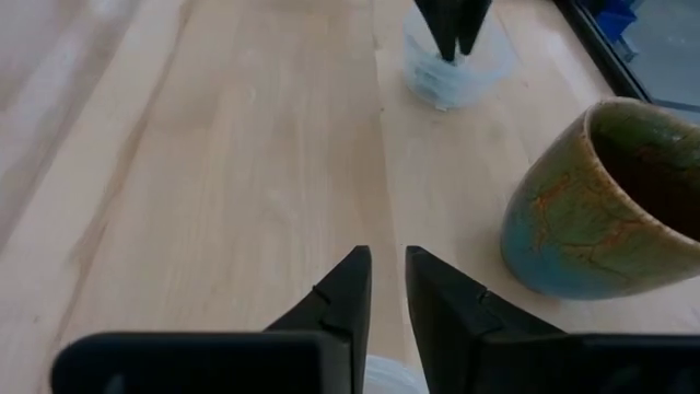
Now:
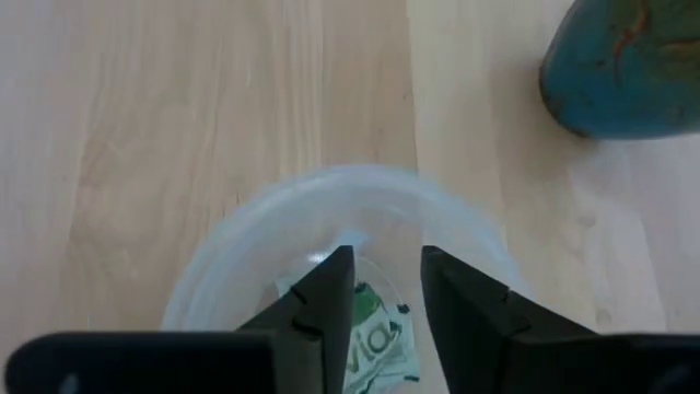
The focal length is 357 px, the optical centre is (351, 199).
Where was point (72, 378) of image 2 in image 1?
on the gripper
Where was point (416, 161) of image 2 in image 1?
[403, 328]
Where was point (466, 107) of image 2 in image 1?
hidden
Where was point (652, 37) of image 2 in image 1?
[555, 238]
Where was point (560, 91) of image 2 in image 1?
[513, 262]
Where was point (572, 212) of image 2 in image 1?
hidden
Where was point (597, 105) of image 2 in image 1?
[539, 277]
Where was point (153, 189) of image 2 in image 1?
hidden
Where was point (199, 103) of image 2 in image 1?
[239, 295]
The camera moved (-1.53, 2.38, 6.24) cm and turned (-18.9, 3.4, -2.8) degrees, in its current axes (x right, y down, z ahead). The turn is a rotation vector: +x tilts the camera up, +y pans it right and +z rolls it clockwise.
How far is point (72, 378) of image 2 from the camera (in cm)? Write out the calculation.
In image 1: it moves with the camera, so can't triangulate
Depth by eye: about 3.7 cm
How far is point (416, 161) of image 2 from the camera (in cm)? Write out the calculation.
In image 1: (403, 328)
Lens distortion: small
Corrected for the turn = (403, 328) rotated by (18.9, -3.4, 2.8) degrees = (376, 206)
Parallax in y = 206 - 161 = 45 px
Pixels from centre = 206 - 199 = 7 px
Depth = (focal length * move down - pixels from centre * move ahead) / parallax = (357 * 2.38 - 7 * 6.24) / 45 = (849.66 - 43.68) / 45 = 805.98 / 45 = 17.9 cm
